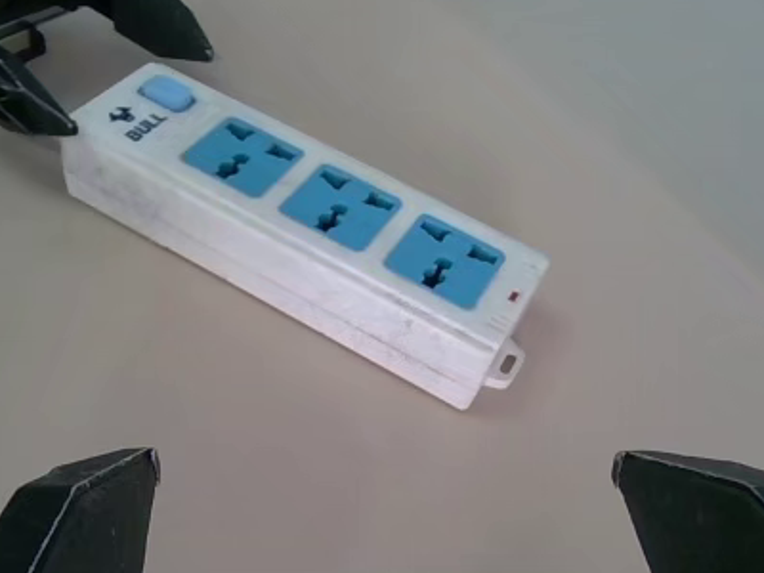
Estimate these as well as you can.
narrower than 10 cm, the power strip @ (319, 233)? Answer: yes
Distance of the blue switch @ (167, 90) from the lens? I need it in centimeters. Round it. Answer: approx. 27 cm
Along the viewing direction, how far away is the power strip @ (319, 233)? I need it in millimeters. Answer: approx. 243 mm
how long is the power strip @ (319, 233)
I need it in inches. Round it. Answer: approx. 7 in
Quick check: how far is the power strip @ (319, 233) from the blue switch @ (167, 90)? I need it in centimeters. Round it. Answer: approx. 9 cm
